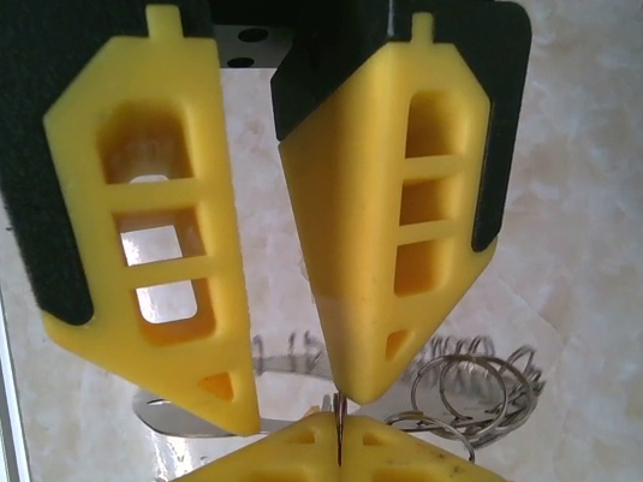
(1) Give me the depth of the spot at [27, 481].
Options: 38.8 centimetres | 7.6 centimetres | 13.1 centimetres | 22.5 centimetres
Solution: 38.8 centimetres
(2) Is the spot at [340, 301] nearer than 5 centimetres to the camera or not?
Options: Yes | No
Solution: No
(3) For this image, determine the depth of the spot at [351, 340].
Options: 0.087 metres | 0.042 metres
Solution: 0.087 metres
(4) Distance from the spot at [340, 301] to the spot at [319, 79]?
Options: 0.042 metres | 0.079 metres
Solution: 0.042 metres
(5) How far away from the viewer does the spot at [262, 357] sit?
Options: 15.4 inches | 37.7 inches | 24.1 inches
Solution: 15.4 inches
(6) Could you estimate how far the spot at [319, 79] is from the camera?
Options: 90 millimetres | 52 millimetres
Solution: 90 millimetres
